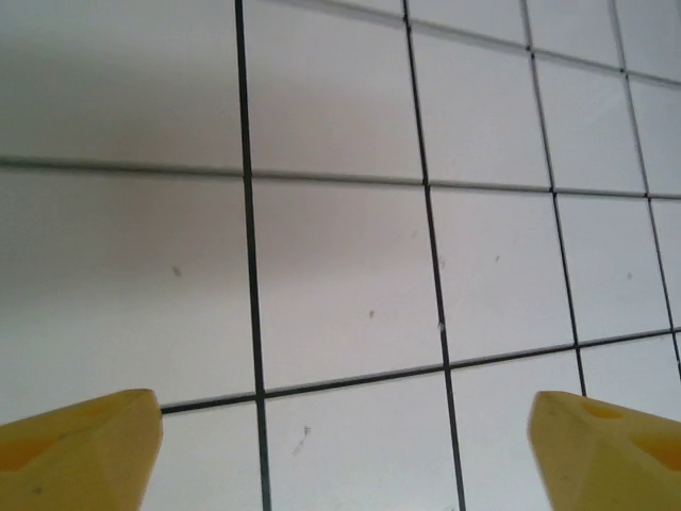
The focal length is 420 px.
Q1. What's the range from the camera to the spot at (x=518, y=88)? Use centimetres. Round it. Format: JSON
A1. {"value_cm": 28}

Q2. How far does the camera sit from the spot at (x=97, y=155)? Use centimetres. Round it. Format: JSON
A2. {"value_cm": 17}

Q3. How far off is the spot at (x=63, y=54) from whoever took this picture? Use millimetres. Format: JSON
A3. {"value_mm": 173}

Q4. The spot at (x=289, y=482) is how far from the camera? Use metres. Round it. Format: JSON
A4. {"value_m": 0.18}

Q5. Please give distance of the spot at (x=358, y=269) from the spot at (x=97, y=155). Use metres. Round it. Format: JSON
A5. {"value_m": 0.13}

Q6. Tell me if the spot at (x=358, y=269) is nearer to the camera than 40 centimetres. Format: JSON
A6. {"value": true}

